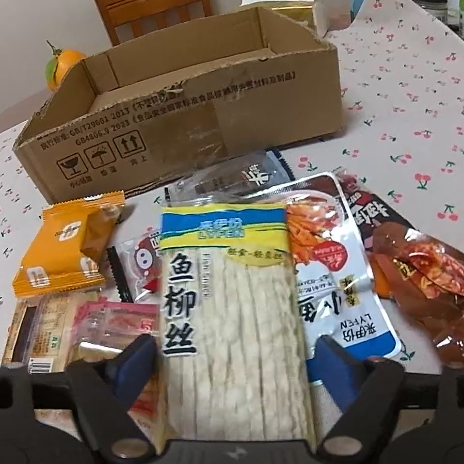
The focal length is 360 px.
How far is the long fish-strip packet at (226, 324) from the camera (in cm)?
15.2
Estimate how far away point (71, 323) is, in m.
0.18
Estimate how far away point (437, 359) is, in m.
0.15
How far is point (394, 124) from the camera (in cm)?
27.5
